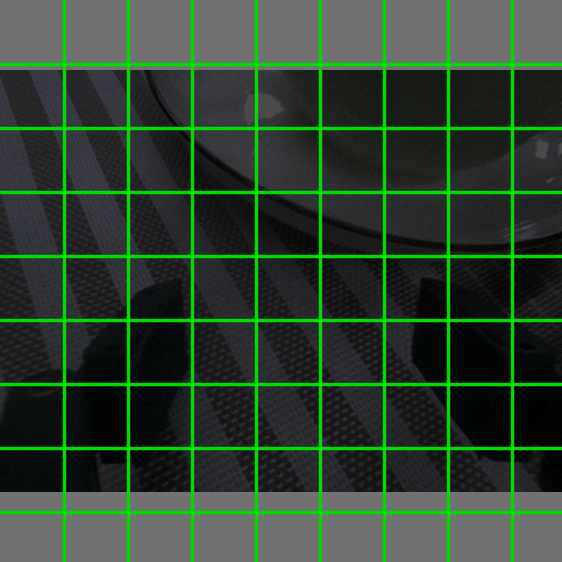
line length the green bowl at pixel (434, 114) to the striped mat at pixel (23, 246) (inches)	5.2
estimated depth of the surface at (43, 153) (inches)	5.5
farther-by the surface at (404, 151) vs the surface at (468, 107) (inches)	0.8
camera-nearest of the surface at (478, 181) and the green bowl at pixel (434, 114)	green bowl at pixel (434, 114)
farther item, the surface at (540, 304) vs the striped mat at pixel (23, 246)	surface at (540, 304)
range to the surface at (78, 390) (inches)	2.4
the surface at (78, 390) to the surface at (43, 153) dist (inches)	4.7
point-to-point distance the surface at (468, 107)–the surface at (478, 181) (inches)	2.9
